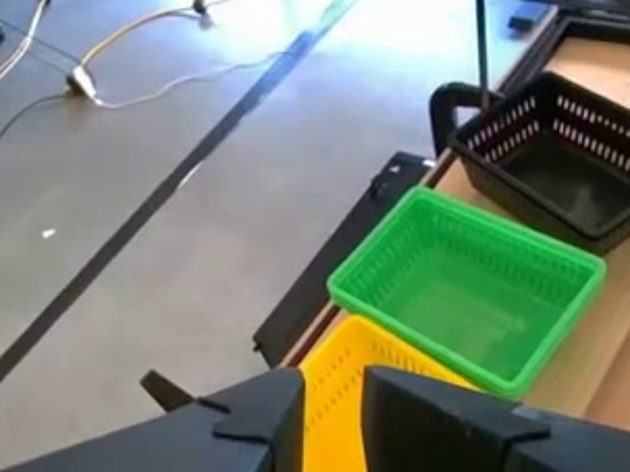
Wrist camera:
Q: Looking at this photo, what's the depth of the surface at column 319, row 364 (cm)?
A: Its depth is about 47.8cm.
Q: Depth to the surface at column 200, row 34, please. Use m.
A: Approximately 2.612m.
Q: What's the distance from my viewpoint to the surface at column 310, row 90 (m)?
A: It's 2.202m away.
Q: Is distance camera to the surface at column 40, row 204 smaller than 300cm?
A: yes
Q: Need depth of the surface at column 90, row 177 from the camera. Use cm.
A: It's about 216.7cm away.
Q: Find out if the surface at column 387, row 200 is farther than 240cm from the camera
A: no
